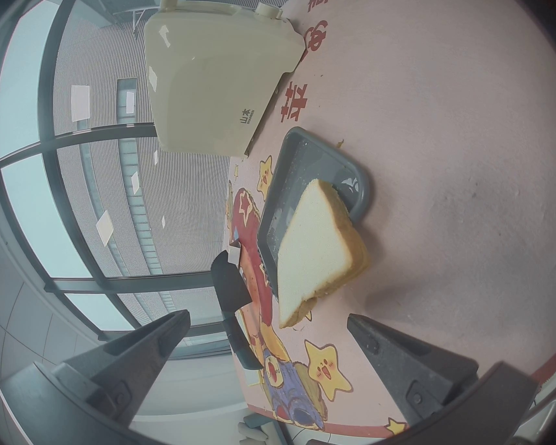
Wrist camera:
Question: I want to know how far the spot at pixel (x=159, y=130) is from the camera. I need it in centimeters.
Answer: Maybe 19.5 cm.

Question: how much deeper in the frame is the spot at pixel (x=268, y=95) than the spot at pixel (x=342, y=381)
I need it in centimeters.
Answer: Just about 8.2 cm.

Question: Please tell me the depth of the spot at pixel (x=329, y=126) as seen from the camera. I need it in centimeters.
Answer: Roughly 12.1 cm from the viewpoint.

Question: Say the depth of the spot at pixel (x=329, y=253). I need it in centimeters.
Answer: I'd estimate 8.4 cm.

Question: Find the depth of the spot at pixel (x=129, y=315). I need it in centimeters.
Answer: Around 158.3 cm.

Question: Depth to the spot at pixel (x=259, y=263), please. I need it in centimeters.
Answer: Somewhere near 27.1 cm.

